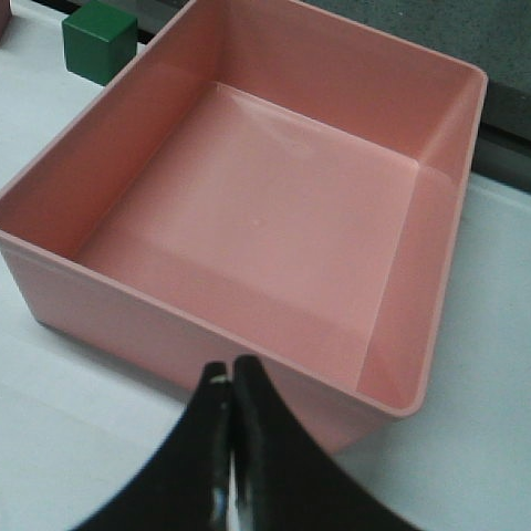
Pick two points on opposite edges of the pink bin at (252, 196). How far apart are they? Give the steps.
Physical span ≈ 23.7 cm
Edges: (61, 133), (447, 274)
Apparent span = √((447 − 61)² + (274 − 133)²) = 411 px
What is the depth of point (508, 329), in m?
0.418
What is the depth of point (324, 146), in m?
0.506
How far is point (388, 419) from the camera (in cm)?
25.6
